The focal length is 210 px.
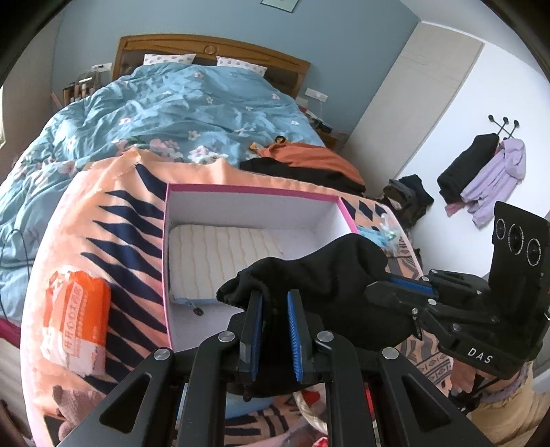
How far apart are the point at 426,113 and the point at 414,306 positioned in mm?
2032

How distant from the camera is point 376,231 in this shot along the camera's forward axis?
22.03 inches

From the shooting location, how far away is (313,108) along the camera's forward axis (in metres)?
1.860

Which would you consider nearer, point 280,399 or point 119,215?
point 280,399

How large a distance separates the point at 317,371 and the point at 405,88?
2.365 metres

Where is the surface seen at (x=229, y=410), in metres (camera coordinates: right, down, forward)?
(-0.055, 0.198, 0.187)

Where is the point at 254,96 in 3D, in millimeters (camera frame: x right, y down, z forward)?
(-157, -1040, 1248)

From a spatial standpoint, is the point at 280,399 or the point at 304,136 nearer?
the point at 280,399

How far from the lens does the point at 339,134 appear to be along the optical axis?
208.2cm

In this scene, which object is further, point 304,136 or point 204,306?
point 304,136

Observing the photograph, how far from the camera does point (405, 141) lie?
4.953ft

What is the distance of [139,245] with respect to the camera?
28.8cm

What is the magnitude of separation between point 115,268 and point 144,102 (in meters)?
1.095

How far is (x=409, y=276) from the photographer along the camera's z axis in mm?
505

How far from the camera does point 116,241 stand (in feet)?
0.906

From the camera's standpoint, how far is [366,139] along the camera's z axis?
194.3 centimetres

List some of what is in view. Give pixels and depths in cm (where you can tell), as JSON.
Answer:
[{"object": "limp black cloth", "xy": [320, 275], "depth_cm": 15.1}, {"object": "patterned orange blanket", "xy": [113, 220], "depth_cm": 29.2}, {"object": "yellow-striped pouch", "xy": [220, 254], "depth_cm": 32.2}, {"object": "pink box", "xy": [254, 191], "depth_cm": 31.1}, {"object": "orange tissue pack", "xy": [79, 316]}]

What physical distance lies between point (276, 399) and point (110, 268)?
31.0cm
